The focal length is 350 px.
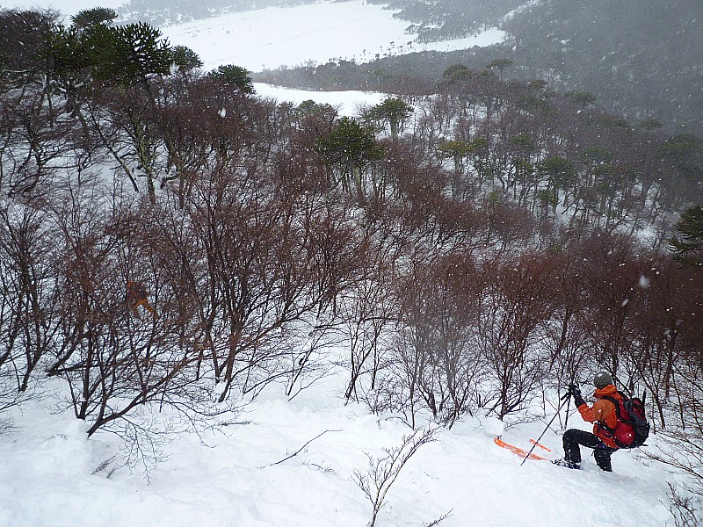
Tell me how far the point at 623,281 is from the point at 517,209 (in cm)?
2519

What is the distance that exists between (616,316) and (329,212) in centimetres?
1223

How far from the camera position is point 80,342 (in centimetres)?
794

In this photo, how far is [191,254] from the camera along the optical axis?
10.5 metres

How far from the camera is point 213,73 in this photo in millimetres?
29234

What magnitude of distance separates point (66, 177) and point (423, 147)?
35596 millimetres

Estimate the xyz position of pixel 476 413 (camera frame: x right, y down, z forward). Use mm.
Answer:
(3800, 4546, 10539)

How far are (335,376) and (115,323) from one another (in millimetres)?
7115

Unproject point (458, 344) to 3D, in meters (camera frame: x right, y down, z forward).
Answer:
(3.22, 2.45, 10.48)

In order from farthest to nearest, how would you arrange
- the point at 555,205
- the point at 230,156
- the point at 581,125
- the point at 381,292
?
1. the point at 581,125
2. the point at 555,205
3. the point at 230,156
4. the point at 381,292

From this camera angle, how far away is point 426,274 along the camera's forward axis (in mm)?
13438

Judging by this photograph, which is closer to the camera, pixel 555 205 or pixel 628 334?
pixel 628 334

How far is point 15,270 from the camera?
26.4 ft

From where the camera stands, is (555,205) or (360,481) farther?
(555,205)

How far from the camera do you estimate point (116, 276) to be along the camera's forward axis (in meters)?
7.66

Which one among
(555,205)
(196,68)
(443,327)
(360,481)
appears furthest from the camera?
(555,205)

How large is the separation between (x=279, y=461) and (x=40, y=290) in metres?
7.37

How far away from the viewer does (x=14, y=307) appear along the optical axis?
8.51m

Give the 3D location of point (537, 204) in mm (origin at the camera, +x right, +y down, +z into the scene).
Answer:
(26489, -8454, 49500)

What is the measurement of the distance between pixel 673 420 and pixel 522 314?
5577mm

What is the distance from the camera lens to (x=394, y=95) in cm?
6141

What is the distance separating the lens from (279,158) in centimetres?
2048
